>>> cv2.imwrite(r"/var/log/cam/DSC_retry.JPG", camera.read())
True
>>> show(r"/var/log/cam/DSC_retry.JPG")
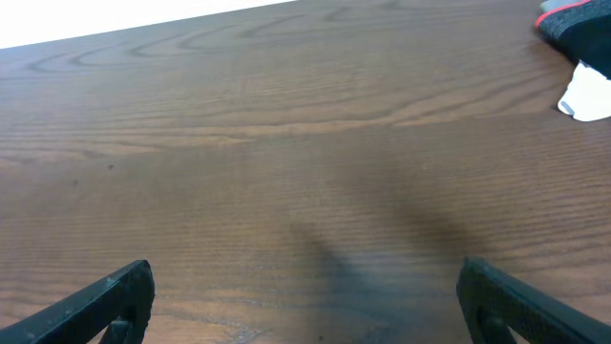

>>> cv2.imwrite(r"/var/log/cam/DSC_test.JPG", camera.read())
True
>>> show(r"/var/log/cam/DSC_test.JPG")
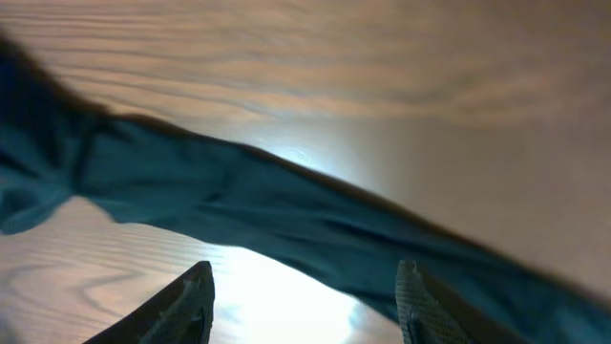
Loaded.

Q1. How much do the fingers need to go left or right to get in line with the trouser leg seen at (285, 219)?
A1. left: 1.8 cm

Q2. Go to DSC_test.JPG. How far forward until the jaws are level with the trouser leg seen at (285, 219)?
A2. 18.5 cm

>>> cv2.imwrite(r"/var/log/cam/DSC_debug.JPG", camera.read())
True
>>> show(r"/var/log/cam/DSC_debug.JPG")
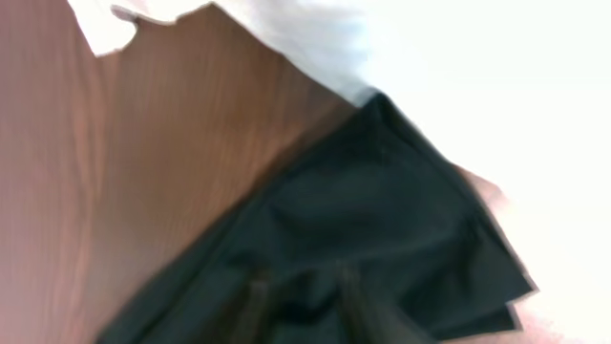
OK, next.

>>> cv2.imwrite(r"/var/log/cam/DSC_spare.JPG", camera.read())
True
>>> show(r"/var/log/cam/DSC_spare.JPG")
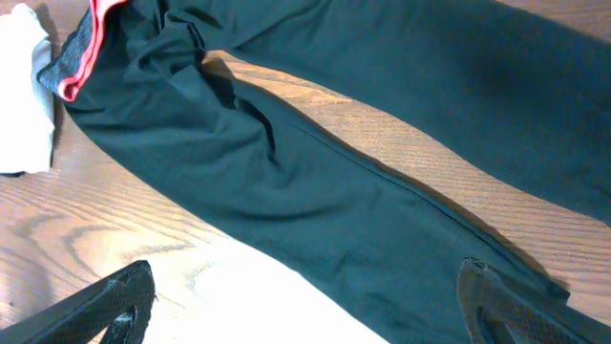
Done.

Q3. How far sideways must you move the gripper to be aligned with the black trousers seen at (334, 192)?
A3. right: 3.1 cm

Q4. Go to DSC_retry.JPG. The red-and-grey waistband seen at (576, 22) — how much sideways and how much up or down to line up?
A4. right: 27.9 cm / up: 7.8 cm

